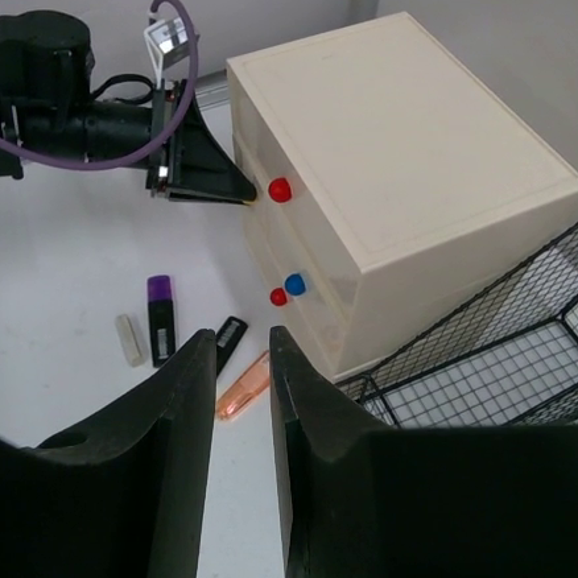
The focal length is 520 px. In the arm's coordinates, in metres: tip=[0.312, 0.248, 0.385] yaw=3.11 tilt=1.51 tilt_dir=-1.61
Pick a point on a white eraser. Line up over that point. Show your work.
White eraser: at (133, 354)
Going straight down, the gripper lands at: (253, 546)
Offset right in the picture ≈ -0.122 m
Offset up in the picture ≈ 0.174 m
Picture right, in the arm's axes = (cos(yaw), sin(yaw)) = (cos(3.11), sin(3.11)) = (-1.000, 0.032)
Picture up, in the arm's axes = (-sin(yaw), cos(yaw)) = (-0.032, -1.000)
Move = offset right × picture right + offset up × picture up = -0.122 × (-1.000, 0.032) + 0.174 × (-0.032, -1.000) = (0.116, -0.178) m
Target = tip + move = (0.312, 0.248) + (0.116, -0.178) = (0.428, 0.070) m
Length of the move = √(0.116² + (-0.178)²) = 0.212 m
Lined up to begin with (within 0.02 m)? 0.212 ≥ 0.02, so no
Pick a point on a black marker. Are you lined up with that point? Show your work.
Black marker: at (160, 304)
Going straight down, the gripper lands at: (253, 546)
Offset right in the picture ≈ -0.099 m
Offset up in the picture ≈ 0.230 m
Picture right, in the arm's axes = (cos(yaw), sin(yaw)) = (cos(3.11), sin(3.11)) = (-1.000, 0.032)
Picture up, in the arm's axes = (-sin(yaw), cos(yaw)) = (-0.032, -1.000)
Move = offset right × picture right + offset up × picture up = -0.099 × (-1.000, 0.032) + 0.230 × (-0.032, -1.000) = (0.092, -0.233) m
Target = tip + move = (0.312, 0.248) + (0.092, -0.233) = (0.404, 0.015) m
Length of the move = √(0.092² + (-0.233)²) = 0.251 m
Lined up (within 0.02 m)? 0.251 ≥ 0.02, so no
